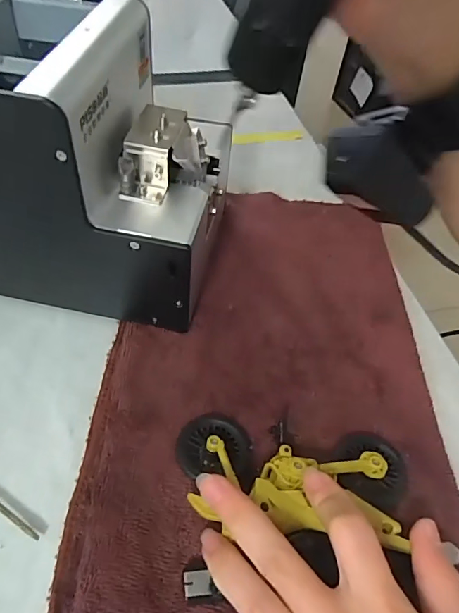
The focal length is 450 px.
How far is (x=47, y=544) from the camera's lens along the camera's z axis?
0.680ft

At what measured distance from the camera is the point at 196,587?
191 mm

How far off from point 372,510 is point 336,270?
167 mm

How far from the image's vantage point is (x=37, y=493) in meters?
0.22

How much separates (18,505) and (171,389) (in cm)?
10.1

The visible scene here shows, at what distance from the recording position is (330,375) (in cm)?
27.7

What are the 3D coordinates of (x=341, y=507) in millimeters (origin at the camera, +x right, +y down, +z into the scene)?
(49, 89, 195)

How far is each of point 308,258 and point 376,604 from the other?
0.720ft

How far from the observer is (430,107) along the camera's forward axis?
221 mm

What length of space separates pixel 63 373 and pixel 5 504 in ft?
0.27

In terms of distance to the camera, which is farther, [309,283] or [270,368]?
[309,283]

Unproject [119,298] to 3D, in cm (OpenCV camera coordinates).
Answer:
(-6.9, -0.4, 27.3)

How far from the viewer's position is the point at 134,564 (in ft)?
0.64

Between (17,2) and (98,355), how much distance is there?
0.22 m

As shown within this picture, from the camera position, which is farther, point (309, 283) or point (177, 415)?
point (309, 283)

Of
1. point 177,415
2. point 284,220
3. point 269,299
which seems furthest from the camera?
point 284,220

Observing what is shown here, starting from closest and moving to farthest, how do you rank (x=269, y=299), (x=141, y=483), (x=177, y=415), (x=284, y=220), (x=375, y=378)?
(x=141, y=483) < (x=177, y=415) < (x=375, y=378) < (x=269, y=299) < (x=284, y=220)

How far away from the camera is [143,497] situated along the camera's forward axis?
21.5 cm

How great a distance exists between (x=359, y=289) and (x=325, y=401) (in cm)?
9.1

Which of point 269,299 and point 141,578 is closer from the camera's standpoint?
point 141,578

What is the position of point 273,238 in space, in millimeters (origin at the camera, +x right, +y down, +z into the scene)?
(32, -49, 342)

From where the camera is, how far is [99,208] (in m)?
0.24

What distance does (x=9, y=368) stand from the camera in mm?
268
